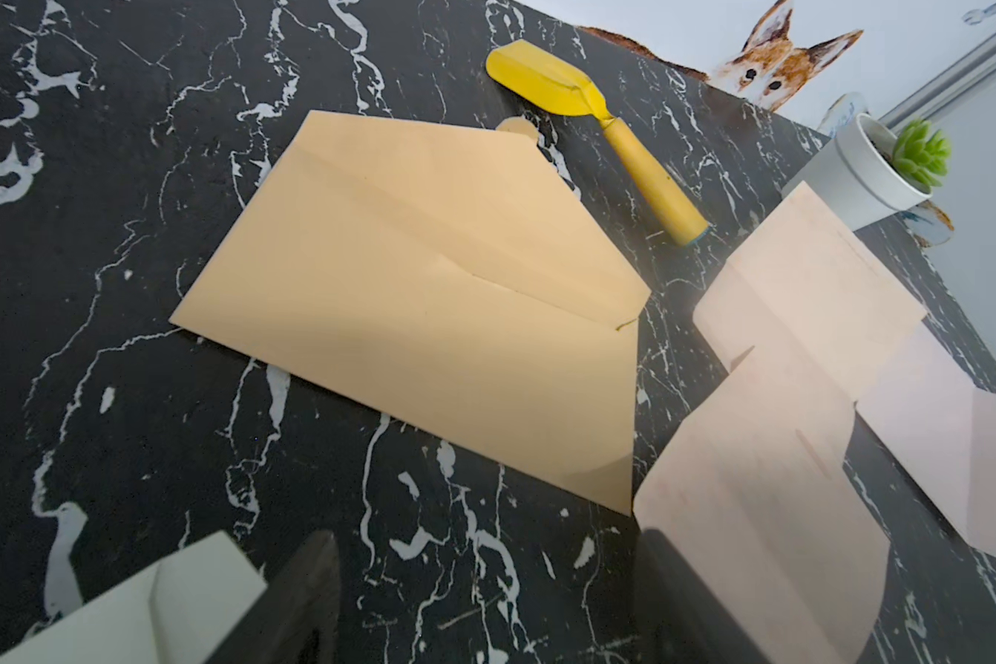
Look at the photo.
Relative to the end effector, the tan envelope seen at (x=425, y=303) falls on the left.
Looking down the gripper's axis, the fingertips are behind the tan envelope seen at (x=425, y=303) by 15.1 cm.
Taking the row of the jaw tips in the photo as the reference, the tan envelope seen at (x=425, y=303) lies above it.
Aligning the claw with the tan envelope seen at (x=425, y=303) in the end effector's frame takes 3.1 cm to the left and 3.4 cm down.
